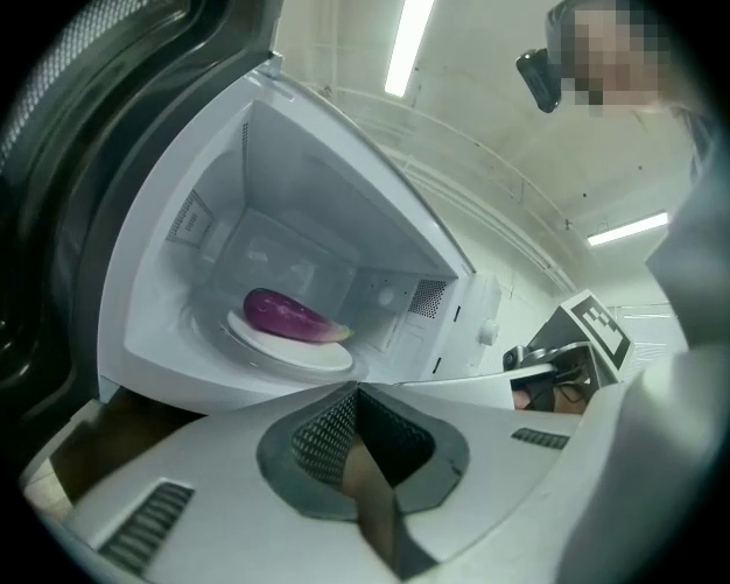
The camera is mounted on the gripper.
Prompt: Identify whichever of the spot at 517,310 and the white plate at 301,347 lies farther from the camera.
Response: the spot at 517,310

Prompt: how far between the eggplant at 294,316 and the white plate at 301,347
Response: 3.5 centimetres

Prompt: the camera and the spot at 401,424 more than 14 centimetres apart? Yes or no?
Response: no

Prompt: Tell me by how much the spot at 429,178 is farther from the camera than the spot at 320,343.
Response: 171.4 centimetres

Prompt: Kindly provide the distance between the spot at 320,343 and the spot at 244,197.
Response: 23.9 centimetres

